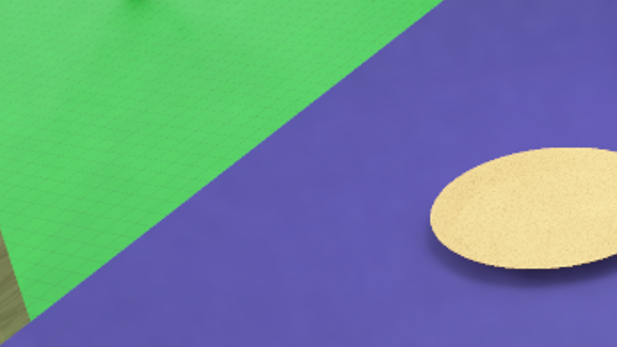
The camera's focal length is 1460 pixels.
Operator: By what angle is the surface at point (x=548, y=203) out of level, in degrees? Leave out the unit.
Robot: 0
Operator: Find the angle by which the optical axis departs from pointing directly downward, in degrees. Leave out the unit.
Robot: 63
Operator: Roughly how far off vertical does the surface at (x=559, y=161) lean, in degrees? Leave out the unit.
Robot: 64
